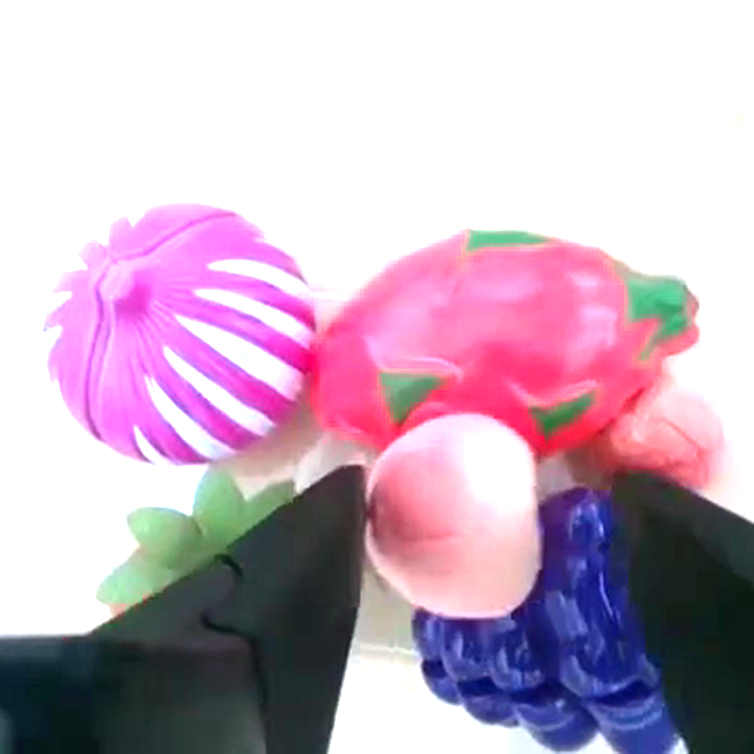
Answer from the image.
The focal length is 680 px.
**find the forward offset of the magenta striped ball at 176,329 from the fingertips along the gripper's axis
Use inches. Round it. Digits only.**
1

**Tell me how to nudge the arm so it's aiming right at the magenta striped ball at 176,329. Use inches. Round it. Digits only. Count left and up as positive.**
(2, 1)

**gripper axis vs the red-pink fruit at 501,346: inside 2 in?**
Yes.

